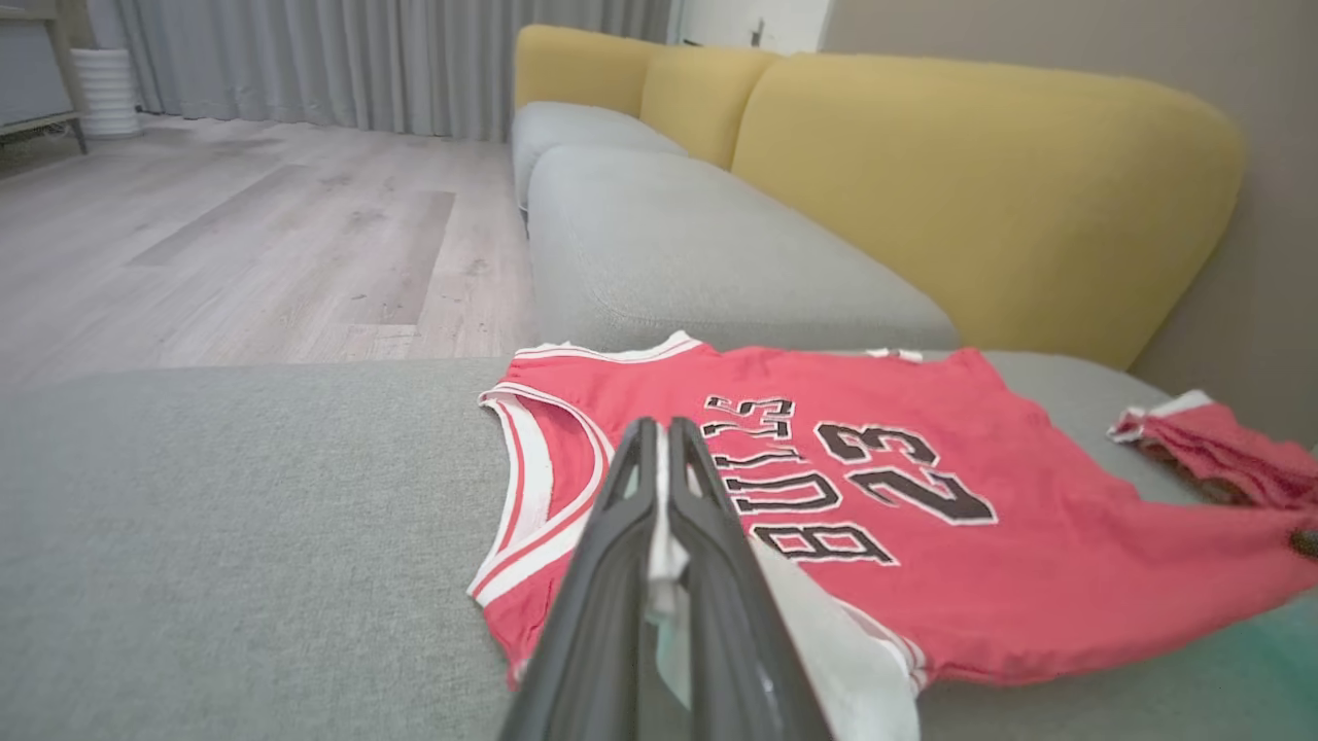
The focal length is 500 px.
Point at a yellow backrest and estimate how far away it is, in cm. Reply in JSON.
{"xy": [1032, 186], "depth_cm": 66.9}
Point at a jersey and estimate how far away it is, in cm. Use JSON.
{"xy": [1000, 559], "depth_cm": 25.4}
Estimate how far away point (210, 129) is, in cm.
249.8
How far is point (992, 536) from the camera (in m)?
0.267
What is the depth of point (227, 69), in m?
2.679
